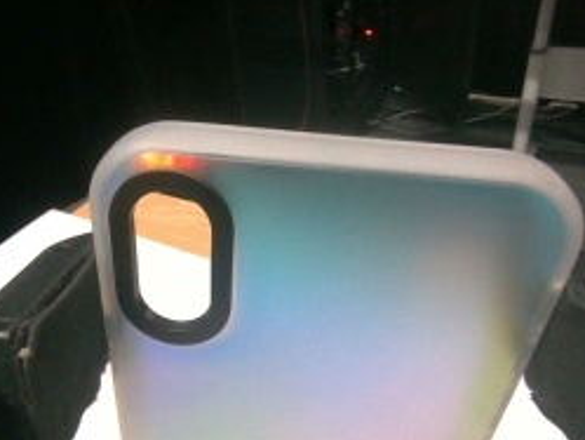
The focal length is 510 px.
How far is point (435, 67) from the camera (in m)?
1.656
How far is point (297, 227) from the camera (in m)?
0.071
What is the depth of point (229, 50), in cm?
144.0
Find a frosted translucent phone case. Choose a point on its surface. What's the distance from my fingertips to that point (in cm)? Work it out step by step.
Where the fingertips would meet: at (295, 264), depth ≈ 11.2 cm
Frosted translucent phone case: at (346, 330), depth ≈ 7.9 cm
Forward = object depth - fingertip depth = 7.9 - 11.2 = -3.3 cm
Right of the fingertips ≈ 0.5 cm
Down from the fingertips ≈ 0.8 cm
Distance = √(forward² + right² + down²) = √((-3.3)² + 0.5² + 0.8²) = 3.4 cm
